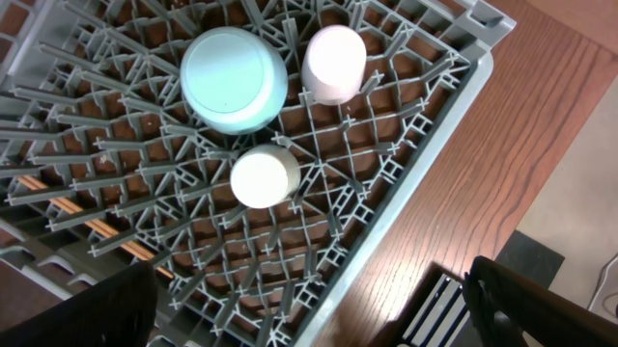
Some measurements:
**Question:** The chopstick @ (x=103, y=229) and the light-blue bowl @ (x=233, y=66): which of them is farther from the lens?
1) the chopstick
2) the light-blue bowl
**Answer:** 1) the chopstick

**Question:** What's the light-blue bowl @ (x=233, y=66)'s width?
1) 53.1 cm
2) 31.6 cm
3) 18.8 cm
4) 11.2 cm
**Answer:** 4) 11.2 cm

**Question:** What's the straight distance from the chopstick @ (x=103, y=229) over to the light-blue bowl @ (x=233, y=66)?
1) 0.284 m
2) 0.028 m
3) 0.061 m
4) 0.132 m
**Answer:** 1) 0.284 m

